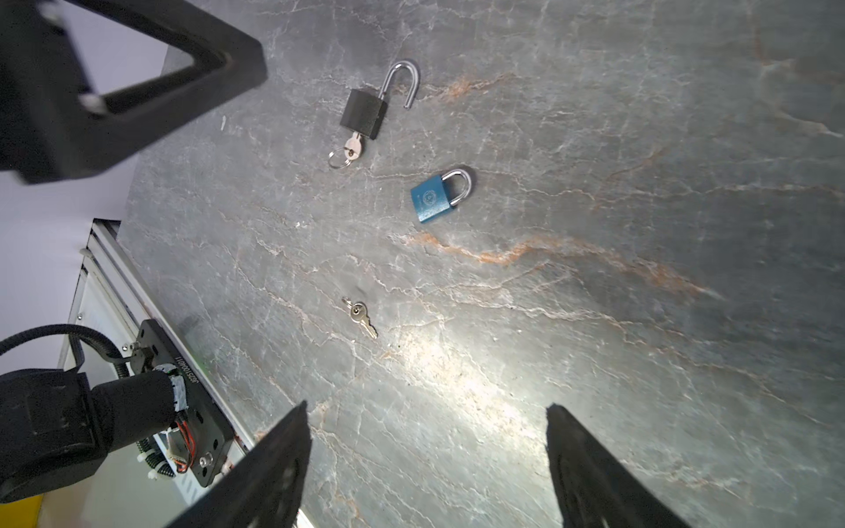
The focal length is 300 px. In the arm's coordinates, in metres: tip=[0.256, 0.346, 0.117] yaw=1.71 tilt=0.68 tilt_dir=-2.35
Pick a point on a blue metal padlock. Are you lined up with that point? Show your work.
Blue metal padlock: at (429, 196)
Going straight down, the gripper lands at: (497, 347)
Offset right in the image ≈ -0.042 m
Offset up in the image ≈ 0.093 m
Image right, in the arm's axes = (cos(yaw), sin(yaw)) = (cos(1.71), sin(1.71)) = (-0.139, 0.990)
Image up, in the arm's axes = (-sin(yaw), cos(yaw)) = (-0.990, -0.139)
Move = offset right · image right + offset up · image up = -0.042 · (-0.139, 0.990) + 0.093 · (-0.990, -0.139) = (-0.086, -0.055) m
Goal = tip + move = (0.256, 0.346) + (-0.086, -0.055) = (0.170, 0.291) m
Distance to move = √((-0.086)² + (-0.055)²) = 0.102 m
Lined up (within 0.02 m)? 0.102 ≥ 0.02, so no
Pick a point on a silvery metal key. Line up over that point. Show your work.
Silvery metal key: at (359, 316)
Going straight down, the gripper lands at: (497, 347)
Offset right in the image ≈ -0.109 m
Offset up in the image ≈ 0.012 m
Image right, in the arm's axes = (cos(yaw), sin(yaw)) = (cos(1.71), sin(1.71)) = (-0.139, 0.990)
Image up, in the arm's axes = (-sin(yaw), cos(yaw)) = (-0.990, -0.139)
Move = offset right · image right + offset up · image up = -0.109 · (-0.139, 0.990) + 0.012 · (-0.990, -0.139) = (0.003, -0.110) m
Goal = tip + move = (0.256, 0.346) + (0.003, -0.110) = (0.259, 0.236) m
Distance to move = √(0.003² + (-0.110)²) = 0.110 m
Lined up before moving (within 0.02 m)? 0.110 ≥ 0.02, so no
